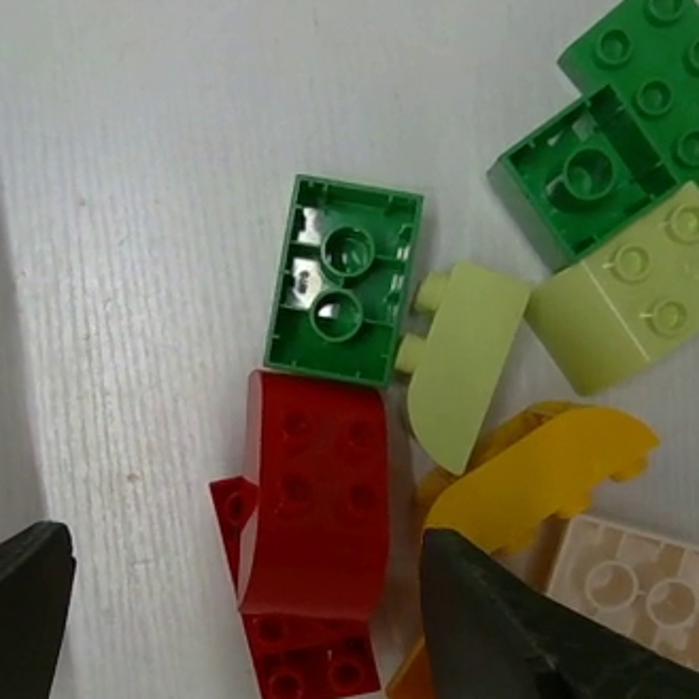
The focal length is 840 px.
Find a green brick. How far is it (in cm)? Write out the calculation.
Location: (351, 232)
Opposite edges: (327, 376), (360, 185)
Span in pixels = √((360 - 327)² + (376 - 185)²) = 194 px
Real span ≈ 4.7 cm
Depth = focal length × real span / span in pixels = 840 × 4.7 / 194 = 20.4 cm
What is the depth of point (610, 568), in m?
0.208
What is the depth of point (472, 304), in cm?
19.4
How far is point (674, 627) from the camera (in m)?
0.208
